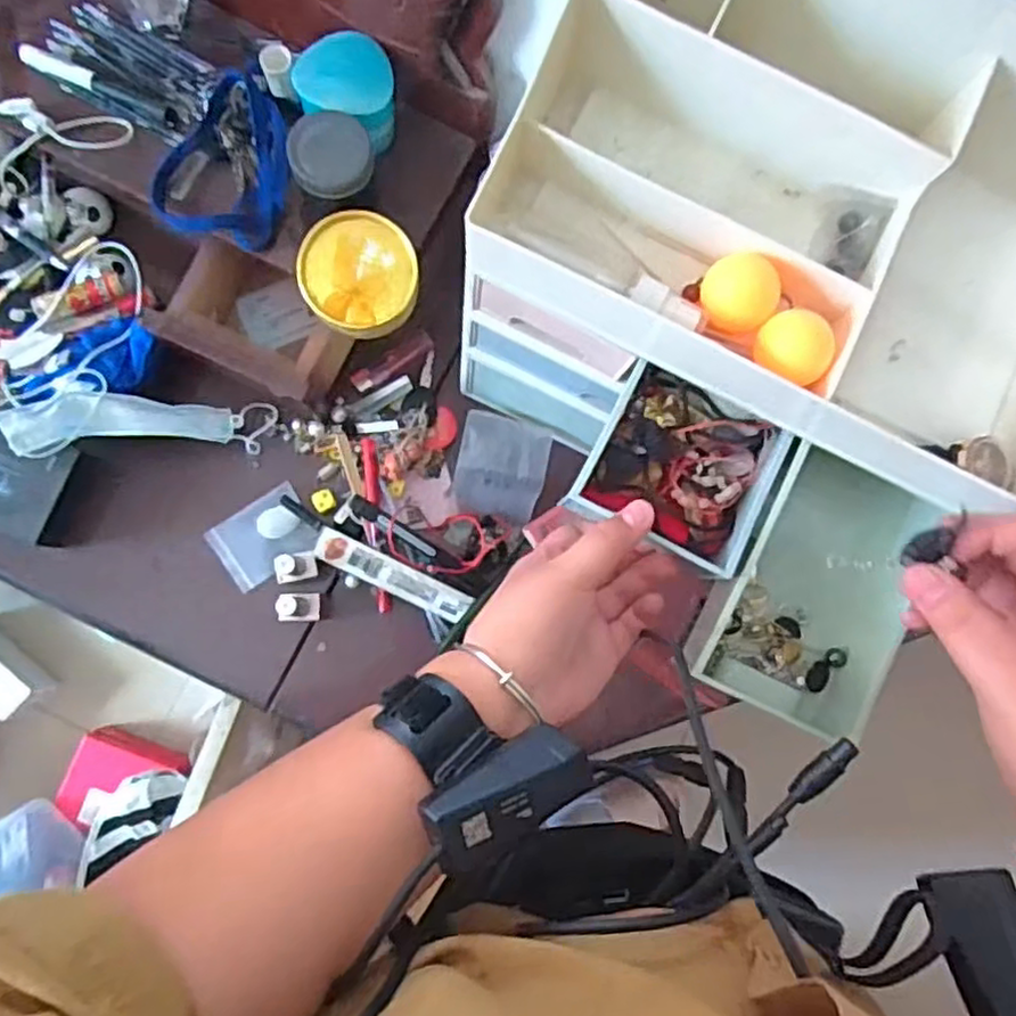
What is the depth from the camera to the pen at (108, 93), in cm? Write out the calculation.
Opposite edges: (18, 49), (180, 126)
Actual size across the view ≈ 13.3 cm
Size in pixels = √((180 − 18)² + (126 − 49)²) = 179 px
Focal length ≈ 770 px
Distance from the camera = focal length × actual size ÷ size in pixels = 770 × 13.3 ÷ 179 = 57.2 cm
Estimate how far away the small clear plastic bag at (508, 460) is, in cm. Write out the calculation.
Opposite edges: (513, 418), (488, 516)
Actual size across the view ≈ 8.3 cm
Size in pixels = √((513 − 488)² + (516 − 418)²) = 101 px
Distance from the camera = focal length × actual size ÷ size in pixels = 770 × 8.3 ÷ 101 = 63.3 cm
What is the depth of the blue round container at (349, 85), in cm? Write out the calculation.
Opposite edges: (374, 39), (374, 153)
Actual size across the view ≈ 8.2 cm
Size in pixels = 153 − 39 = 114 px
Distance from the camera = focal length × actual size ÷ size in pixels = 770 × 8.2 ÷ 114 = 55.4 cm
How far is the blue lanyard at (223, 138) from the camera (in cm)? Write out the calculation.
Opposite edges: (248, 68), (248, 252)
Actual size across the view ≈ 13.3 cm
Size in pixels = 252 − 68 = 184 px
Distance from the camera = focal length × actual size ÷ size in pixels = 770 × 13.3 ÷ 184 = 55.7 cm
